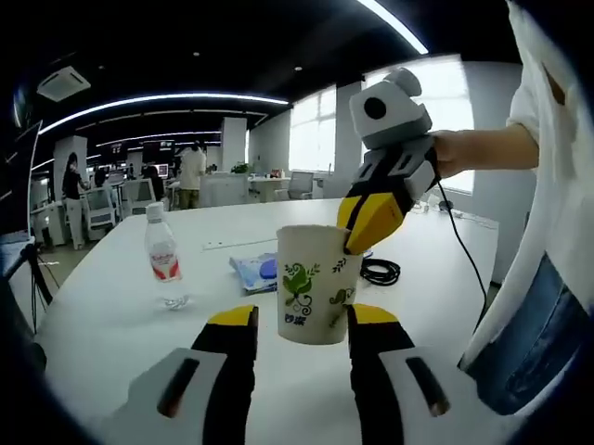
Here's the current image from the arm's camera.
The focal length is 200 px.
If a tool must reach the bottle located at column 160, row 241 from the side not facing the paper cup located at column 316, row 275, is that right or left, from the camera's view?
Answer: Left.
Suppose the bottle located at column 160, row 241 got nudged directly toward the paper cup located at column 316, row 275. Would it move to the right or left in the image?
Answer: Right.
